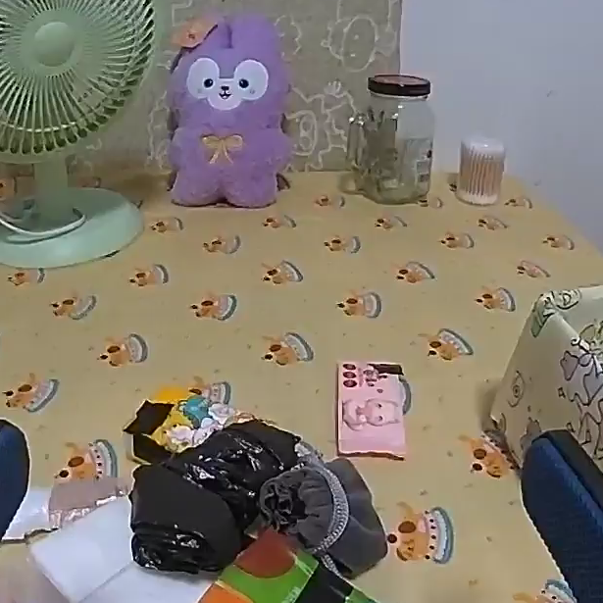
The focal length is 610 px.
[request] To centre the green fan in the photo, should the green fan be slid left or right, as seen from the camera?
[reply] Right.
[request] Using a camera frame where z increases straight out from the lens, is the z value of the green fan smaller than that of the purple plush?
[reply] Yes.
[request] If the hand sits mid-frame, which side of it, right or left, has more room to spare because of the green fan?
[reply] Right.
